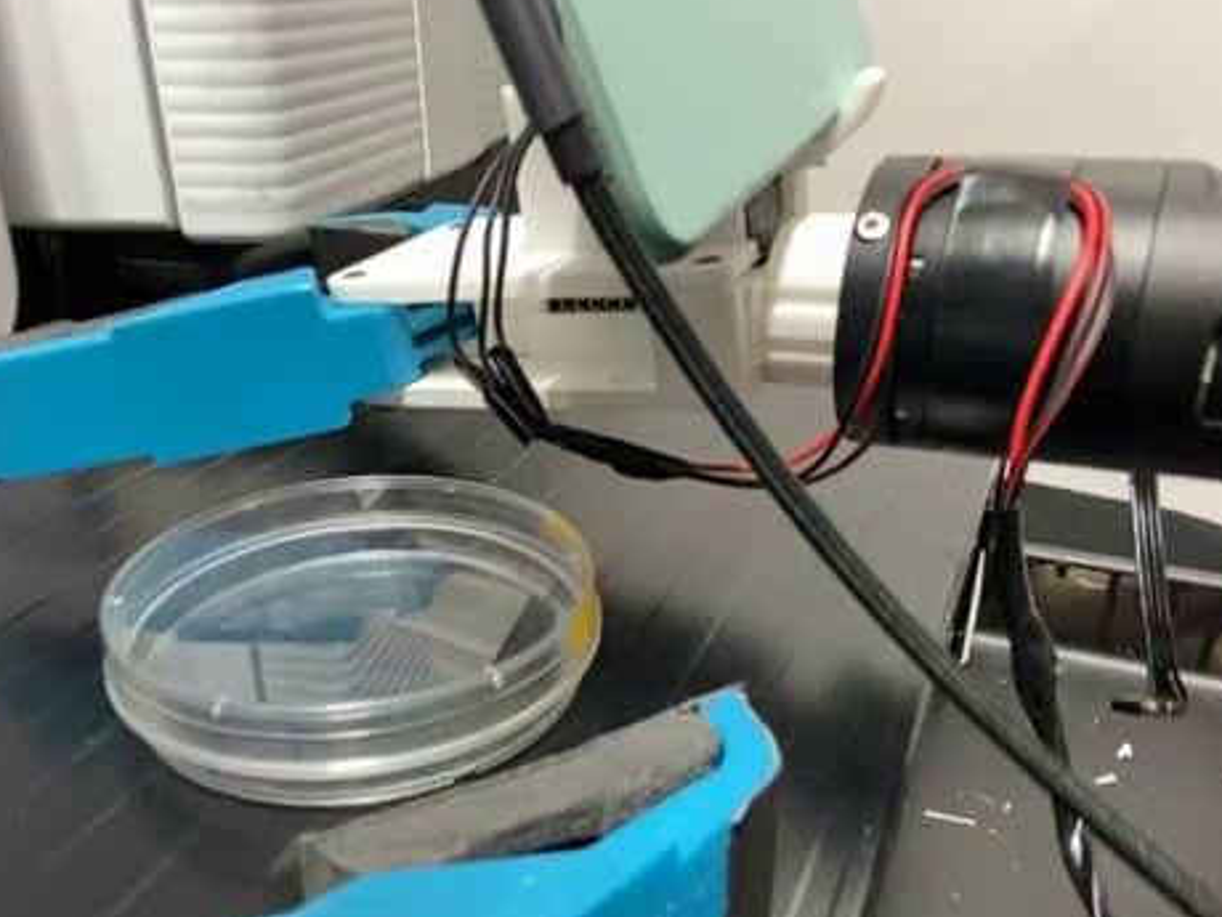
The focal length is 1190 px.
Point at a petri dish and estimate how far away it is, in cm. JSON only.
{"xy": [354, 641], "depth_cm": 23.4}
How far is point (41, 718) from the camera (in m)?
0.22
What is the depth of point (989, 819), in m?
0.43
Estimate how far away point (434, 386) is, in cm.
26.2
